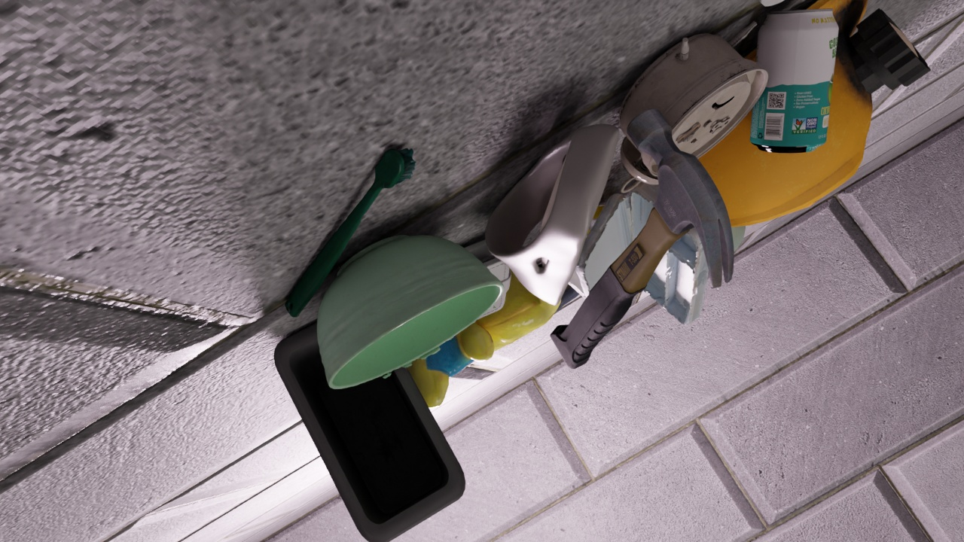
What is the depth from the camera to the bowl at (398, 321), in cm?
53.2
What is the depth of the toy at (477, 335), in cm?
77.3
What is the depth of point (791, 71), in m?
0.495
